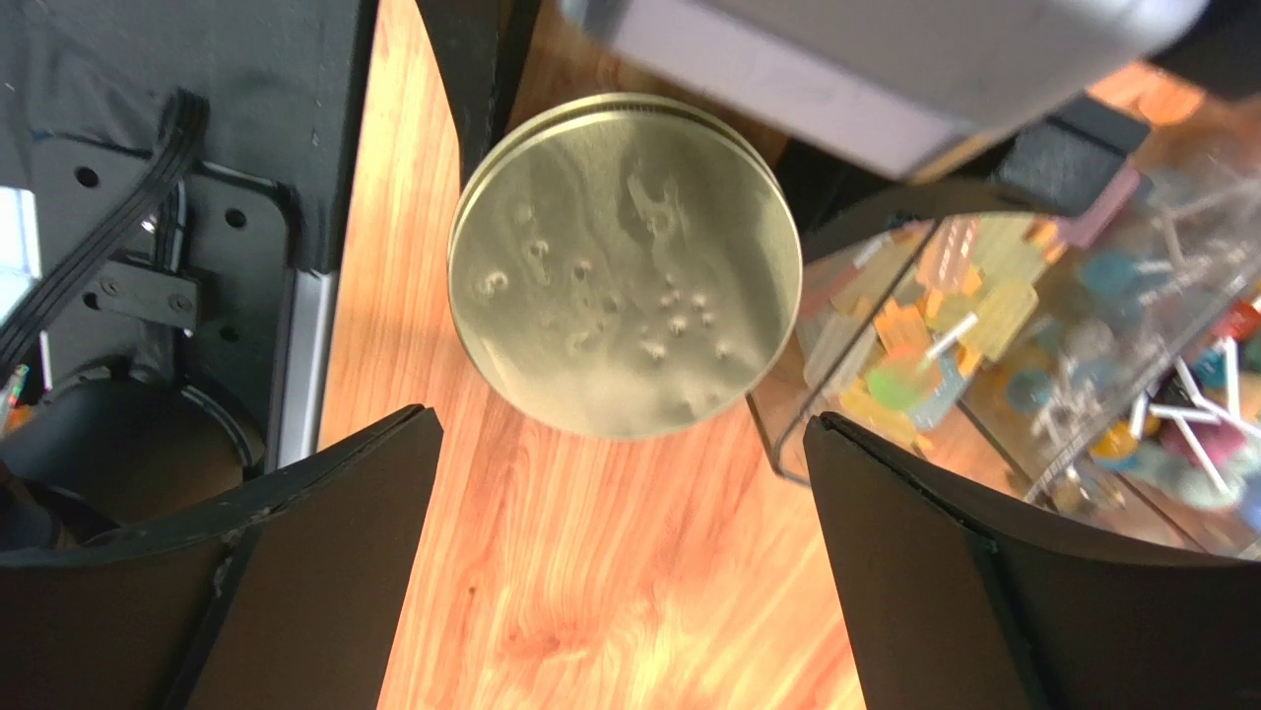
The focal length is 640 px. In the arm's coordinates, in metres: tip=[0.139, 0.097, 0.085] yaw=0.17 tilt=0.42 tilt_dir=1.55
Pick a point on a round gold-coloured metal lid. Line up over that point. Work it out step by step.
Round gold-coloured metal lid: at (624, 252)
Spot straight below the gripper: (616, 398)
Error right in the image ≈ 0.002 m
Error up in the image ≈ 0.038 m
Image right, in the arm's axes = (cos(yaw), sin(yaw)) = (cos(0.17), sin(0.17)) = (0.986, 0.169)
Image up, in the arm's axes = (-sin(yaw), cos(yaw)) = (-0.169, 0.986)
Move = error right × image right + error up × image up = 0.002 × (0.986, 0.169) + 0.038 × (-0.169, 0.986) = (-0.004, 0.038) m
Goal = tip + move = (0.139, 0.097) + (-0.004, 0.038) = (0.135, 0.135) m
Distance to move = √((-0.004)² + 0.038²) = 0.038 m
Already lined up (within 0.02 m)? 0.038 ≥ 0.02, so no
